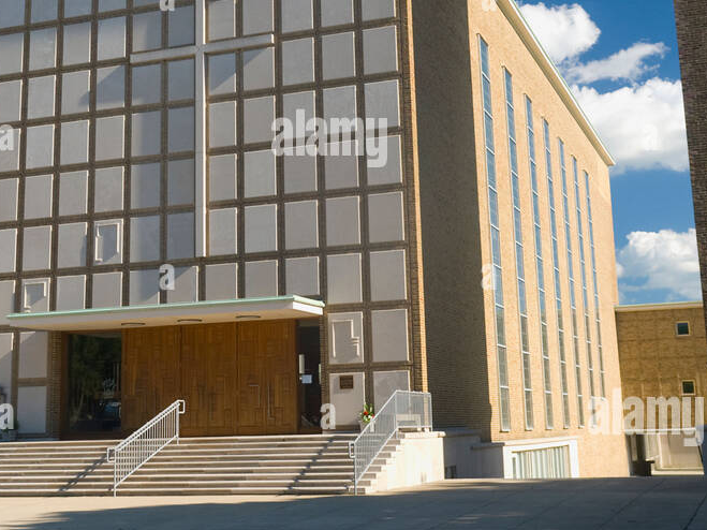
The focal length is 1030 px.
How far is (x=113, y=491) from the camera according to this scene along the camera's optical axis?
23.0 meters

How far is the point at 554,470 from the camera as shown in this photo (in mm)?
40068

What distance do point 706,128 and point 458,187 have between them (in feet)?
31.1

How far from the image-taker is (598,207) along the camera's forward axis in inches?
2388

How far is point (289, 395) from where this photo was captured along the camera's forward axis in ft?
91.9

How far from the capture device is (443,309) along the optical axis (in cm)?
2956

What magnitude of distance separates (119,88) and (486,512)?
1889cm

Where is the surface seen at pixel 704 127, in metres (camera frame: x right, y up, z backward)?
(8.36, 3.30, -24.62)

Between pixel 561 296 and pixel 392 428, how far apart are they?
75.9 feet

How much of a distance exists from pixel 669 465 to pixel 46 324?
40729 millimetres

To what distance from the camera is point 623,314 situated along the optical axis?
6048cm

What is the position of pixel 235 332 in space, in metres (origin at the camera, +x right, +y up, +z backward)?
(-3.28, -1.84, -28.74)

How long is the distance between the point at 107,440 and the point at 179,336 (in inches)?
138

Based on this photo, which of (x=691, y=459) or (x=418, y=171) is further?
(x=691, y=459)

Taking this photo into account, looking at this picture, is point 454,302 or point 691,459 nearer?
point 454,302

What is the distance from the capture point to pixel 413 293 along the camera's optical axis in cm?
2727

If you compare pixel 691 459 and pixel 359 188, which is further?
pixel 691 459

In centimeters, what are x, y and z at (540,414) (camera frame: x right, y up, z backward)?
(706, -563, -3980)

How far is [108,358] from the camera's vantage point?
3047cm

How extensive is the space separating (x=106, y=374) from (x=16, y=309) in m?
3.35

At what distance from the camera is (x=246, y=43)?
29.3m
